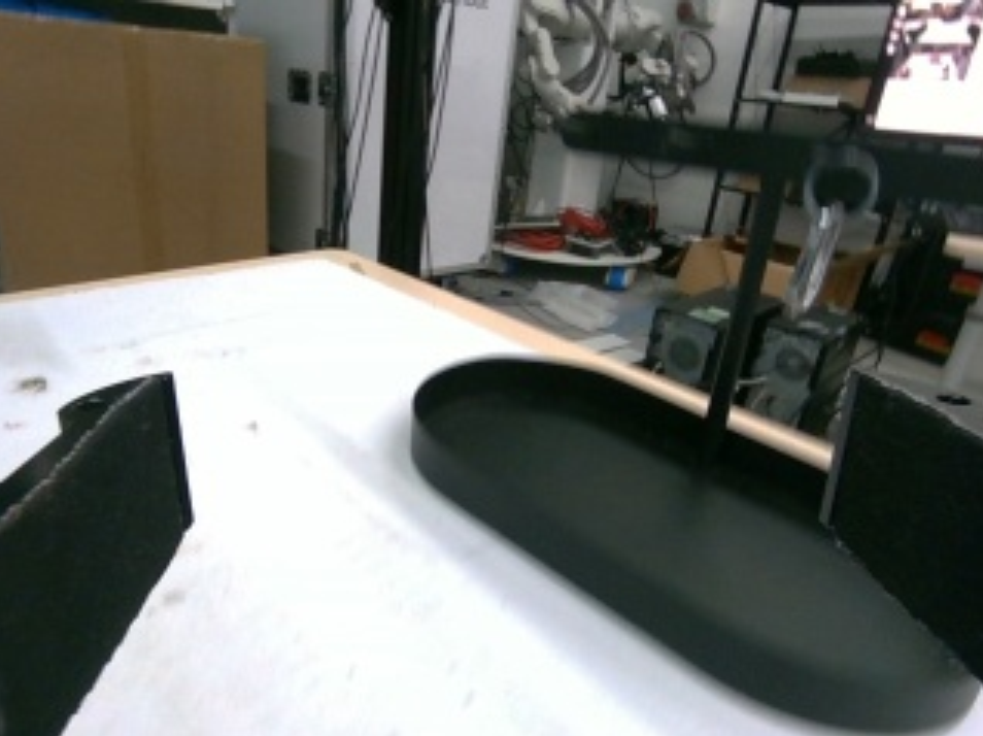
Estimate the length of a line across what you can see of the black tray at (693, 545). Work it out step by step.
Physical size ≈ 29.6 cm
Edges: (449, 371), (971, 703)
Size in the image = √((971 - 449)² + (703 - 371)²) = 619 px
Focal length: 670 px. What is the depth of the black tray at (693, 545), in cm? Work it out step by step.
Depth = focal length × physical size / size in the image = 670 × 29.6 / 619 = 32.0 cm
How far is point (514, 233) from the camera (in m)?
3.092
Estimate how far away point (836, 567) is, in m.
0.324
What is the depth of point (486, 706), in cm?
24.1
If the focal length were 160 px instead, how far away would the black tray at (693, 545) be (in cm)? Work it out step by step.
Depth = focal length × physical size / size in the image = 160 × 29.6 / 619 = 7.7 cm
